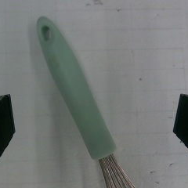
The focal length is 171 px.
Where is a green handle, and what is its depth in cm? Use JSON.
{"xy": [76, 89], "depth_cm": 13.3}
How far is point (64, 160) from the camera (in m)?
0.153
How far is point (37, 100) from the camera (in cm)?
15.6
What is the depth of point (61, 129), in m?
0.155
